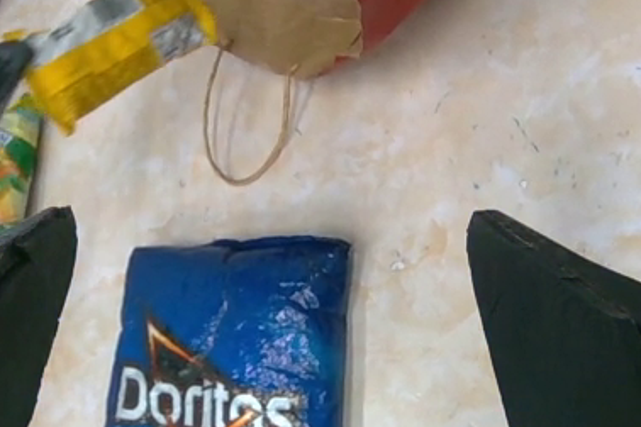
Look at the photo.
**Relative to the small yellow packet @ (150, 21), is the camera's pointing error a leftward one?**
No.

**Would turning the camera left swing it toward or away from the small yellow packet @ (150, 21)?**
Toward.

